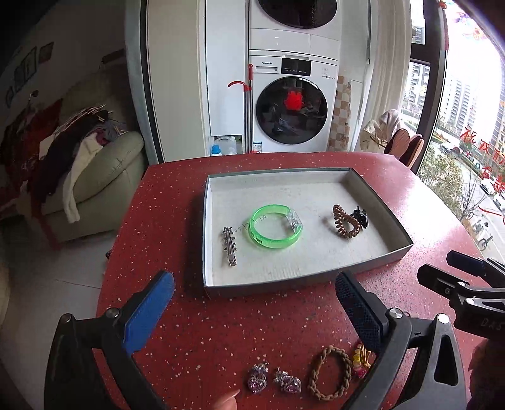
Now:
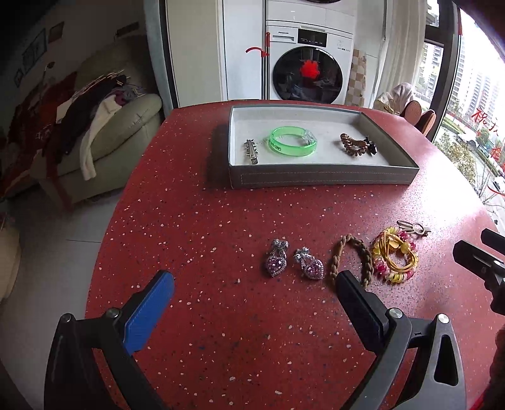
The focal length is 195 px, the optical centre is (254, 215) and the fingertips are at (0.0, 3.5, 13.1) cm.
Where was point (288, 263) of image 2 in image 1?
[268, 382]
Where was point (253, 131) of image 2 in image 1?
[232, 208]
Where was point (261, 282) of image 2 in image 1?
[244, 397]
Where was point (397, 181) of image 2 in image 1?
[389, 262]
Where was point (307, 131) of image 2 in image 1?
[292, 211]
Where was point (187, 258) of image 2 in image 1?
[175, 373]
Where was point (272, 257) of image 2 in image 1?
[253, 379]
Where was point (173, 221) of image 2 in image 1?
[155, 332]
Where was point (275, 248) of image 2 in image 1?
[255, 372]
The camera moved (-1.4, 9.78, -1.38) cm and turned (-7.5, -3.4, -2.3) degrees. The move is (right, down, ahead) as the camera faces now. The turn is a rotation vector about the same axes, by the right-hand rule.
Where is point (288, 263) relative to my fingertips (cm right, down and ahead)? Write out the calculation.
In image 1: (268, 382)
Lens distortion: too large to triangulate
Depth: about 17.2 cm
Right of the camera: about 3.1 cm
Down from the camera: about 4.4 cm
From the fingertips = (right, down, depth) - fingertips = (3.1, 4.4, 17.2) - (0.0, 3.5, 13.1) = (3.1, 0.9, 4.1) cm
Is that point where the fingertips would close? no
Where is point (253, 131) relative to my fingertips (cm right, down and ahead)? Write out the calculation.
In image 1: (232, 208)
Lens distortion: too large to triangulate
Depth: about 32.6 cm
Right of the camera: about -0.1 cm
Down from the camera: about -15.1 cm
From the fingertips = (right, down, depth) - fingertips = (-0.1, -15.1, 32.6) - (0.0, 3.5, 13.1) = (-0.1, -18.6, 19.5) cm
Is that point where the fingertips would close? no
